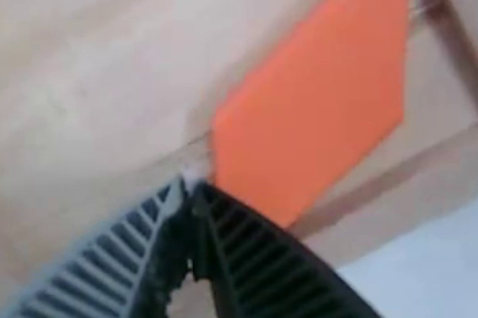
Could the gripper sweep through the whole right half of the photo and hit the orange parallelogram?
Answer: yes
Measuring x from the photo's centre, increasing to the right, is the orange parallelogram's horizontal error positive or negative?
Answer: positive
